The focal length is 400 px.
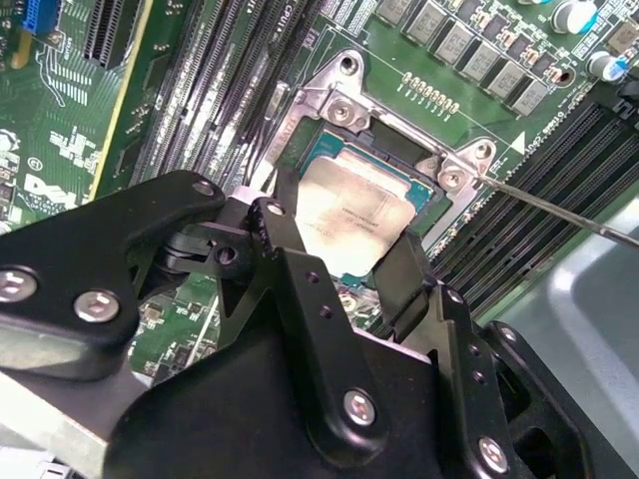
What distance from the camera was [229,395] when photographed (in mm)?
64

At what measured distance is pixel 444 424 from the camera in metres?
0.076

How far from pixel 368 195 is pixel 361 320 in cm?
7.0

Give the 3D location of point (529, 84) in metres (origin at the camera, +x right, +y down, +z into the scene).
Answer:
(0.066, -0.048, 0.123)

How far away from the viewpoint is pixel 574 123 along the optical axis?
13.1cm

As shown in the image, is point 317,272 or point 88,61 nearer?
point 317,272

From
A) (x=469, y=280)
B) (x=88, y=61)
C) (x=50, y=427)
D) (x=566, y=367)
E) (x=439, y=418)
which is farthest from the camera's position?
(x=469, y=280)

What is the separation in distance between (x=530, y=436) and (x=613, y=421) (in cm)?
5.5

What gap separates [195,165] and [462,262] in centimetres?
11.4

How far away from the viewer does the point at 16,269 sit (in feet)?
0.201

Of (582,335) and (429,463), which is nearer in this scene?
(429,463)

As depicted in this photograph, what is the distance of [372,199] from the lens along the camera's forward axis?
0.142 metres

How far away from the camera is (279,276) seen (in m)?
0.090

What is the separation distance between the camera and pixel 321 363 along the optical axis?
0.223 ft

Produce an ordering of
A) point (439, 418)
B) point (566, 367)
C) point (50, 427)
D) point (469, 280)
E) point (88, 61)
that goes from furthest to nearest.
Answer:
1. point (469, 280)
2. point (566, 367)
3. point (88, 61)
4. point (439, 418)
5. point (50, 427)

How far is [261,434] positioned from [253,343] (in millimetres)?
18

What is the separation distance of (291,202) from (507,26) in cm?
8.5

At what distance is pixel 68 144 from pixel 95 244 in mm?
92

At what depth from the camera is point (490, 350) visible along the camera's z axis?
0.101 m

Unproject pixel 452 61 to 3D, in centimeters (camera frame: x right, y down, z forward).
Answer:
(4.1, -5.3, 11.9)

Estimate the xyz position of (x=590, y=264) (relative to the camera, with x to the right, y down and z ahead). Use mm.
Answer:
(111, 12, 160)

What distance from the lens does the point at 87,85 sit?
131 millimetres
